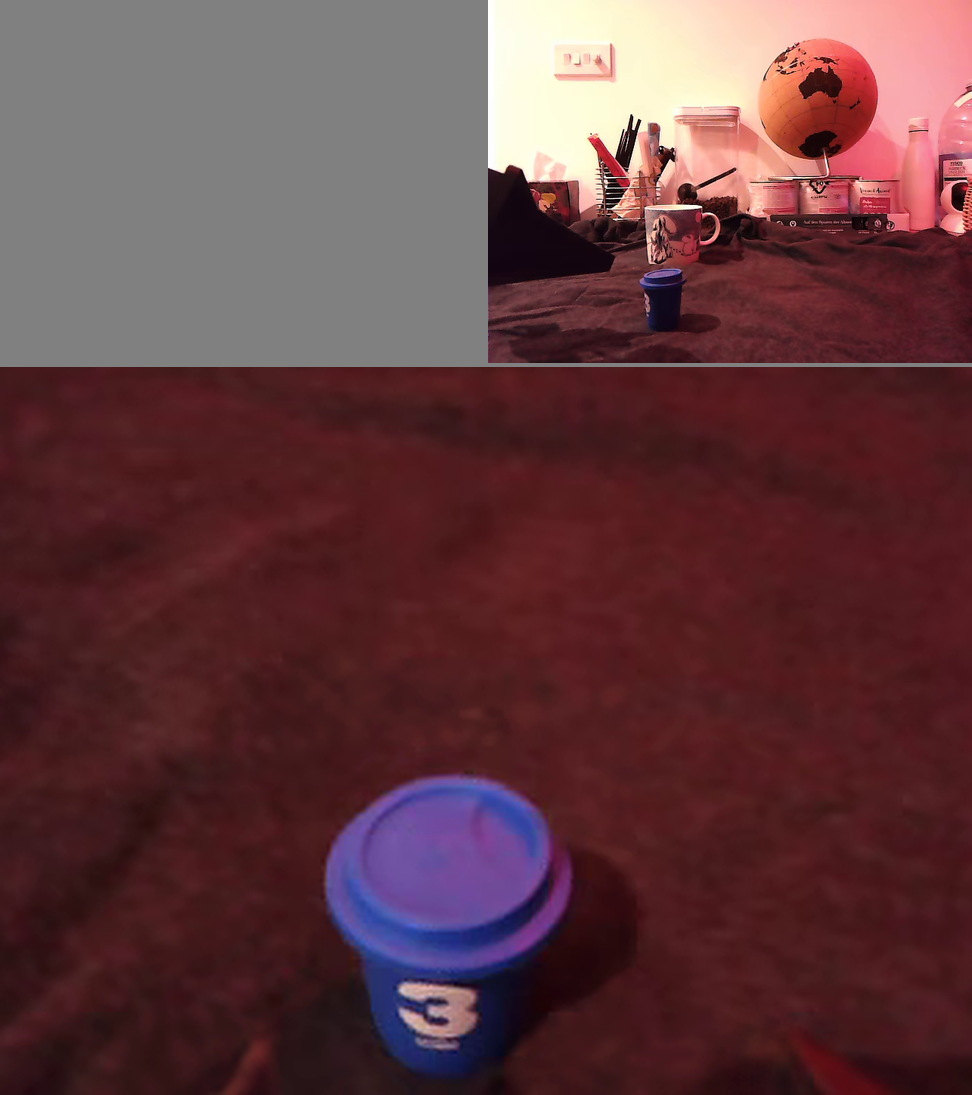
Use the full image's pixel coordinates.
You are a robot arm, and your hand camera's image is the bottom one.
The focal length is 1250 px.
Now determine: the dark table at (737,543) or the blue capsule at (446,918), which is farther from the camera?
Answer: dark table
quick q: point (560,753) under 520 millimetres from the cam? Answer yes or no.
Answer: Yes.
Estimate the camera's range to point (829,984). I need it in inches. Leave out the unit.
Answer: 8.5
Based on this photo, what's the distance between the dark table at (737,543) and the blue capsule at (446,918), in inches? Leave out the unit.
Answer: 6.9
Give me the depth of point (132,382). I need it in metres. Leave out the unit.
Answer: 0.366
